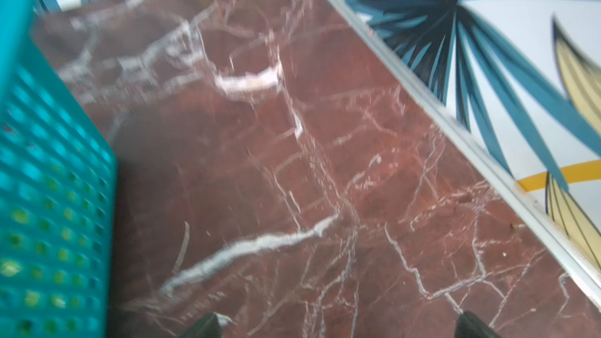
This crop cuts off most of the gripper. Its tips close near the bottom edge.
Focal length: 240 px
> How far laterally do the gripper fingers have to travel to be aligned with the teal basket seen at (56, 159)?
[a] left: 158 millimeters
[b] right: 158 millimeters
a
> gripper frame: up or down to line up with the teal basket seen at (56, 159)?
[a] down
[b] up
b
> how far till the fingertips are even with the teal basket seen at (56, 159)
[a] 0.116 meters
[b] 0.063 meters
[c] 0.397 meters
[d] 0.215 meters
b
